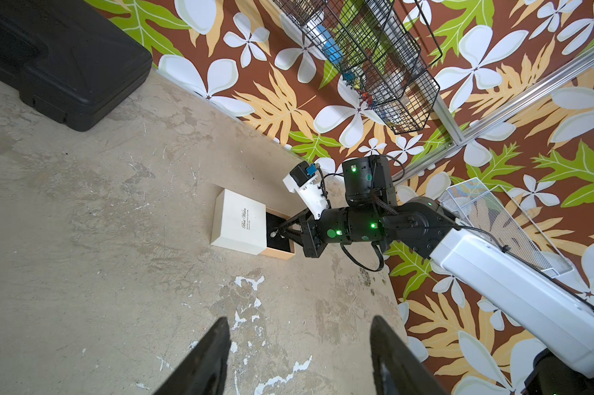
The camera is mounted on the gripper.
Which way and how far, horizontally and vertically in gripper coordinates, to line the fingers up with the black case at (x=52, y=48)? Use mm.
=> 319 mm left and 118 mm up
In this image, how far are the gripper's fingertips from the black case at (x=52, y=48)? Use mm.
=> about 440 mm
